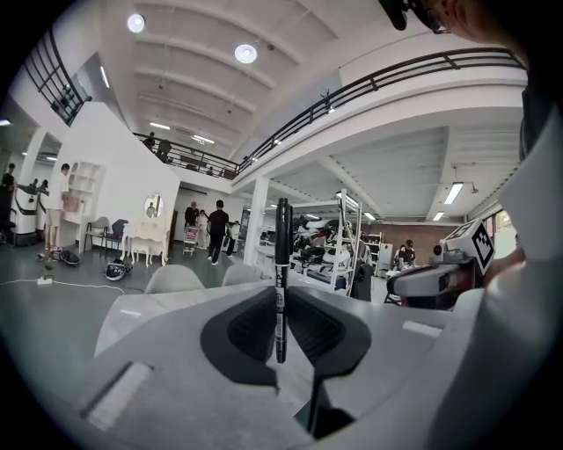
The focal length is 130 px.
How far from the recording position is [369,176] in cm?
273.5

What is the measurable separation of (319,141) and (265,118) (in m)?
3.98

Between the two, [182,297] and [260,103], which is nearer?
[182,297]

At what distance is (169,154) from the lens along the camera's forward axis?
413.9 centimetres

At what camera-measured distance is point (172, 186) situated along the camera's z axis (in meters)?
2.73

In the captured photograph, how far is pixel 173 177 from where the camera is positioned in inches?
107.19

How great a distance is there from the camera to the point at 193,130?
595.3 centimetres

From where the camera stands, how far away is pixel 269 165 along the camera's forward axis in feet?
9.25

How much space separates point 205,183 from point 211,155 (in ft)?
4.14

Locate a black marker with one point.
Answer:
(281, 264)

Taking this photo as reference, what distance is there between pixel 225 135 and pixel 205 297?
8966 millimetres

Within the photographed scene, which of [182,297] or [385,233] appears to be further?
[385,233]

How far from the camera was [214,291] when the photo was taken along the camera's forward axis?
2.187 ft

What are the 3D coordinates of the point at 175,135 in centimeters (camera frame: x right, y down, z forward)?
(-627.6, -517.0, 571.2)

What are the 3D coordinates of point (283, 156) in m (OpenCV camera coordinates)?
(0.035, -1.308, 2.450)

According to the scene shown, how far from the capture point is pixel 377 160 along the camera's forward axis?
2.10 m

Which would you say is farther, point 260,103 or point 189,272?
point 260,103

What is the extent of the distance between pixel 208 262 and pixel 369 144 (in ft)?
15.53
